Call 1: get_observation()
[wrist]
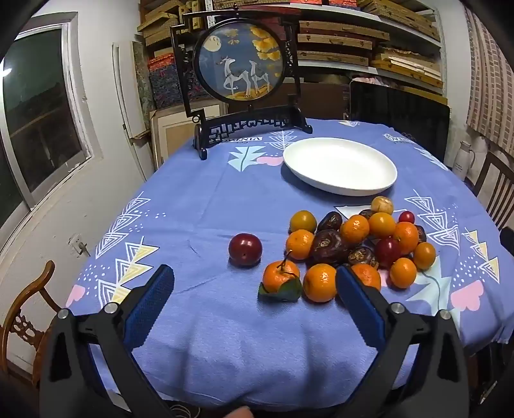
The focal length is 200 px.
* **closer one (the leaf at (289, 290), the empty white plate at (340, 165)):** The leaf.
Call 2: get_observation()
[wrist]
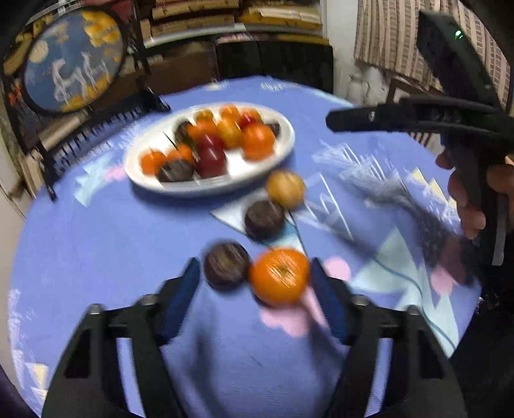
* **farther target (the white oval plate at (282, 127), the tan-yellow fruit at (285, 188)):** The white oval plate.
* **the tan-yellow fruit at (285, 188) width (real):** 44mm.
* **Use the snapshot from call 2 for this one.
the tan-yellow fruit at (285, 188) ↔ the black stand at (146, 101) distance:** 529mm.
